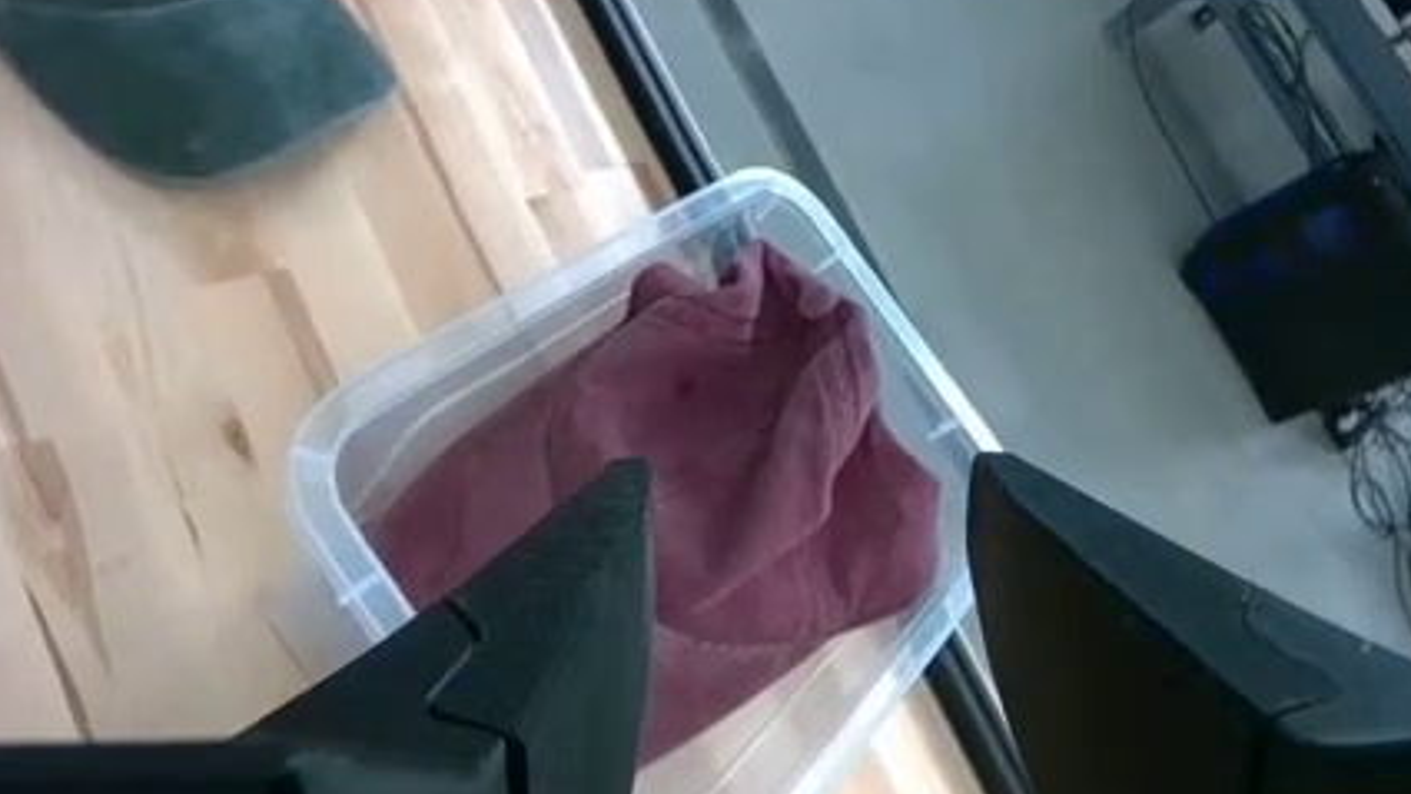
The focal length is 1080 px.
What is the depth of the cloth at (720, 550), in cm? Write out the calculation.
Physical size: about 14.0 cm
Edges: (559, 370), (812, 652)
Size in pixels = sqrt((812 - 559)^2 + (652 - 370)^2) = 379 px
Distance = focal length * physical size / size in pixels = 1080 * 14.0 / 379 = 39.9 cm
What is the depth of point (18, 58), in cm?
44.0
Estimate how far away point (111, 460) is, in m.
0.403
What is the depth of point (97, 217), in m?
0.438
